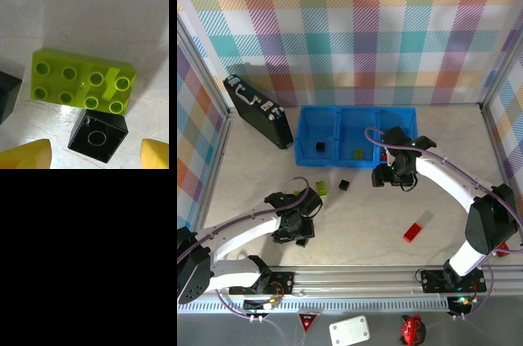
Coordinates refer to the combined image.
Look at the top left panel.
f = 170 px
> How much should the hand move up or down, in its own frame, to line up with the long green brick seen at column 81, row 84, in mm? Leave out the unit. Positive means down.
-26
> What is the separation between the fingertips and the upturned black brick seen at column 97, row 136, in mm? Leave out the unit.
22
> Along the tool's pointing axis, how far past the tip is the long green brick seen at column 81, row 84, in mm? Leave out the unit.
27
